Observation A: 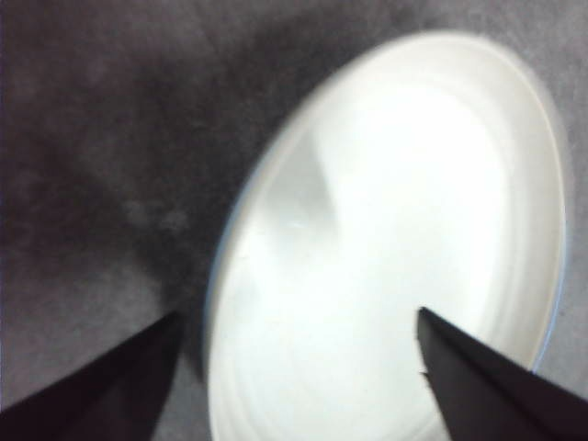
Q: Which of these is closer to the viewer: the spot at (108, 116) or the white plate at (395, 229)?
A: the spot at (108, 116)
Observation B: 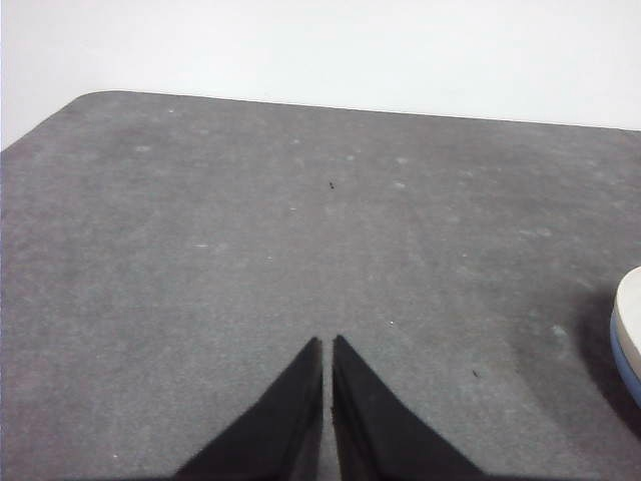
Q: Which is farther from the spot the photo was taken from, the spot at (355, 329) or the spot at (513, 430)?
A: the spot at (355, 329)
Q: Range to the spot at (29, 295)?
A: 297 mm
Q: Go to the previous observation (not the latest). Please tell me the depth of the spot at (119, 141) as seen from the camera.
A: 135 mm
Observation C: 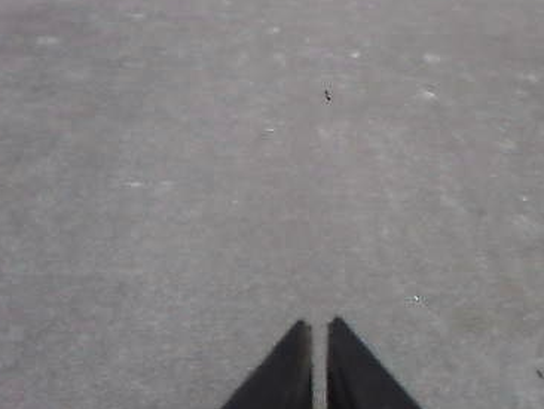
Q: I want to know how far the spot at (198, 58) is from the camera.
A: 510 mm
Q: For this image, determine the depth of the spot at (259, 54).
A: 526 mm
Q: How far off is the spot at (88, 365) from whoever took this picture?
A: 268 mm
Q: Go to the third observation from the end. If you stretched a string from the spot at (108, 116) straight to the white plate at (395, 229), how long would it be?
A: 121 mm
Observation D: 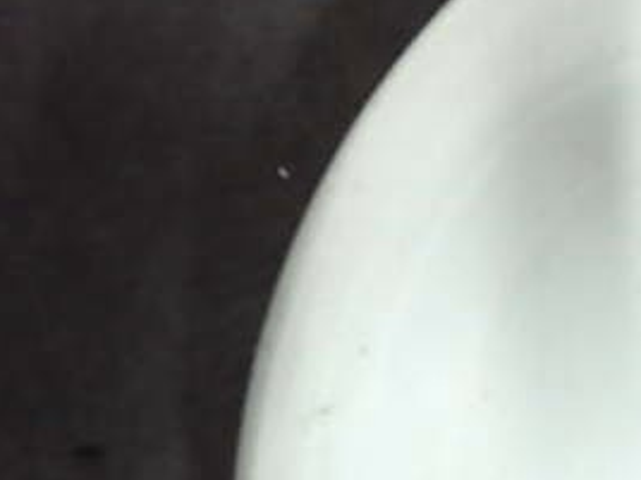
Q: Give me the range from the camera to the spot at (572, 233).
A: 179 mm
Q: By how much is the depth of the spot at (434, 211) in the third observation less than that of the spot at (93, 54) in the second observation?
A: 274 mm
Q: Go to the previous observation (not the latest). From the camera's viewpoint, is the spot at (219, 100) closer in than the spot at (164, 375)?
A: no
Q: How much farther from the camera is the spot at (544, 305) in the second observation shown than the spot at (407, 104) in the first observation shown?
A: 170 mm
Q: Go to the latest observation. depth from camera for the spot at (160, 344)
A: 158 mm
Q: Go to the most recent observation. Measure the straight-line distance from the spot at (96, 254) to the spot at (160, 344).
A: 15 mm
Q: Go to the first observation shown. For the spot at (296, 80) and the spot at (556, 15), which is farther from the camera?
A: the spot at (556, 15)
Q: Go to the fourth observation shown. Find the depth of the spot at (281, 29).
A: 165 mm
